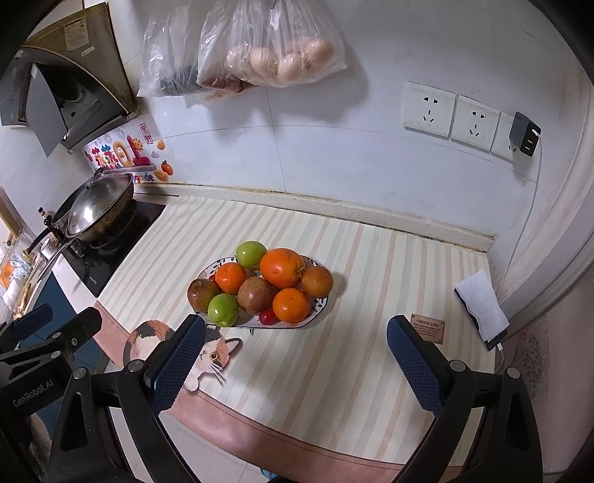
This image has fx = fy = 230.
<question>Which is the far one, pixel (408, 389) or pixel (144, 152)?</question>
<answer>Pixel (144, 152).</answer>
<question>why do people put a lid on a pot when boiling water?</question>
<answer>it traps the heat so the water boils faster.</answer>
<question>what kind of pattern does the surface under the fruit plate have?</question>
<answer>beige and white stripes</answer>
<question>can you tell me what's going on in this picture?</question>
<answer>two dark robot grippers are held over a kitchen counter with a plate of mixed fruit on it, with a stove off to the left and bags hanging on the wall.</answer>
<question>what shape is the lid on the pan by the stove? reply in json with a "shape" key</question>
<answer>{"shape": "round"}</answer>
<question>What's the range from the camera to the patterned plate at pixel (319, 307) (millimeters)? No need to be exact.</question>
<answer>392 mm.</answer>
